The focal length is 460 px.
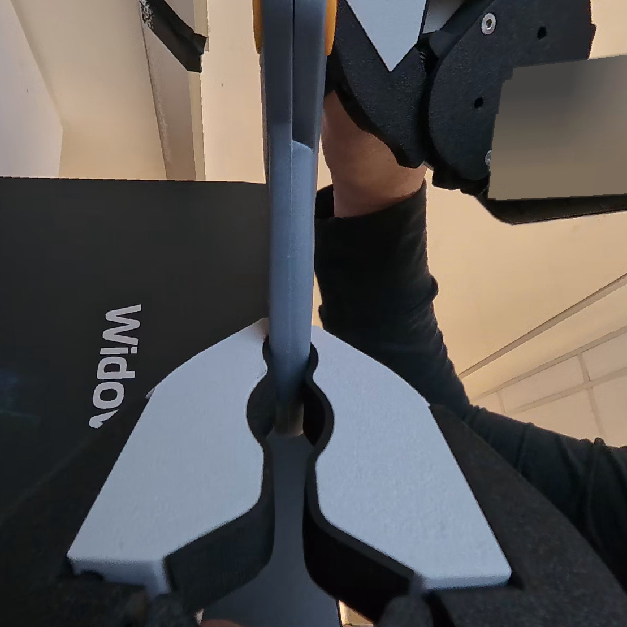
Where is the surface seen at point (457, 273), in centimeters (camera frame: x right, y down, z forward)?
(37.0, -9.4, 122.7)

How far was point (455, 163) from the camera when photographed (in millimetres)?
180

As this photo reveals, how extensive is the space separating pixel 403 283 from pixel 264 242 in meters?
0.151

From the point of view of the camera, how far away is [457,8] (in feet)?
0.592

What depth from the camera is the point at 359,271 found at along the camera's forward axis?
32.6 cm

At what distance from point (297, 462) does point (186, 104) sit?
1.616 ft

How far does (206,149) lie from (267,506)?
0.747m

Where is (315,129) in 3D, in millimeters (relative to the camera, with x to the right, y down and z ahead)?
(0, -40, 107)

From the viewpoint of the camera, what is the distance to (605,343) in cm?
187.7

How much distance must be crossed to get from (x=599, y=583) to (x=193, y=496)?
6.0 centimetres

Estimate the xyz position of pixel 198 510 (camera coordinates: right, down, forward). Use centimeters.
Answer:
(-1.8, 3.1, 6.7)

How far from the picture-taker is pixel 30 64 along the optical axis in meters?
0.549

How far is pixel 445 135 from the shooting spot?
0.175 meters

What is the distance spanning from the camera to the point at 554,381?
2.138m

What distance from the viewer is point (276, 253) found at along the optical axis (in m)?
0.108

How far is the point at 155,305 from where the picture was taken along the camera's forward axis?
355mm
